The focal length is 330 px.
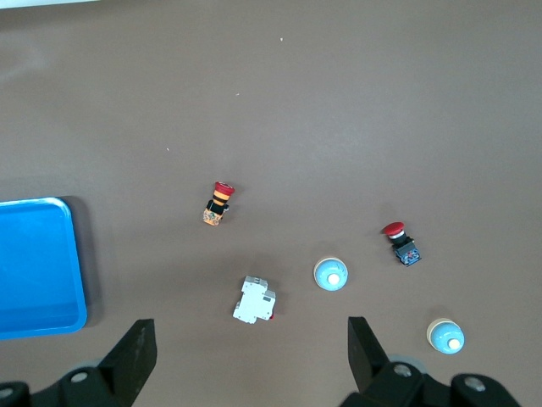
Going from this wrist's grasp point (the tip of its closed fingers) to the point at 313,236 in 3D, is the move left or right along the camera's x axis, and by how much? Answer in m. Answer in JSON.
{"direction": "right", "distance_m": 0.090}

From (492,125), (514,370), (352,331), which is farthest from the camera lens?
(514,370)

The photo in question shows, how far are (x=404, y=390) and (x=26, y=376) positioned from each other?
847 millimetres

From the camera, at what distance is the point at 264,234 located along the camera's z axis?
635 mm

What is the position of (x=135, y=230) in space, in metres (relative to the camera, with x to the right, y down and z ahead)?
(-0.269, 0.050, 0.637)

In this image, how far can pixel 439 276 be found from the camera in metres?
0.637

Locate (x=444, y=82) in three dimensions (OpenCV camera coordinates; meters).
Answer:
(0.317, -0.226, 0.601)

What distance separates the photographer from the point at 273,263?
640mm

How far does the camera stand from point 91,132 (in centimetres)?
62.0

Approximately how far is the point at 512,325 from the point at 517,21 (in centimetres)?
57.3

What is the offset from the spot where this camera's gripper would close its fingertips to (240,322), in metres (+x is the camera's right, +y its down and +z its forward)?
(-0.054, 0.175, 0.489)

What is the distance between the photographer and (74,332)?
2.163 ft

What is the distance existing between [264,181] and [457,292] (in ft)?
1.431

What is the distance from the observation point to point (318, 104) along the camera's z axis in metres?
0.609

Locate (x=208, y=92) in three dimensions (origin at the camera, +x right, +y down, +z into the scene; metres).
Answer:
(-0.119, -0.209, 0.610)

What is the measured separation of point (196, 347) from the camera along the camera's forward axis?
659 millimetres

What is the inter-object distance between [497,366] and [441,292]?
0.636 ft

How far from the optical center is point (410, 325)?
648mm

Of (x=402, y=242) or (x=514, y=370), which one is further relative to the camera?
(x=514, y=370)

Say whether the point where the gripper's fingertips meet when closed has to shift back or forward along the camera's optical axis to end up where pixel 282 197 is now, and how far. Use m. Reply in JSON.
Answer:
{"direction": "forward", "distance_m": 0.464}

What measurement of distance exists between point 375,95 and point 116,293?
632mm

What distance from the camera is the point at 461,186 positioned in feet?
2.030

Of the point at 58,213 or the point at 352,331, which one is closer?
the point at 352,331

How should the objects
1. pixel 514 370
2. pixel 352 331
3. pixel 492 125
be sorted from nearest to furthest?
pixel 352 331
pixel 492 125
pixel 514 370

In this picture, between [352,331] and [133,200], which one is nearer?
[352,331]

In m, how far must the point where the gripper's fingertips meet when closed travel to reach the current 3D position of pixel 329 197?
0.483

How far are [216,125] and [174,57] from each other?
0.147m
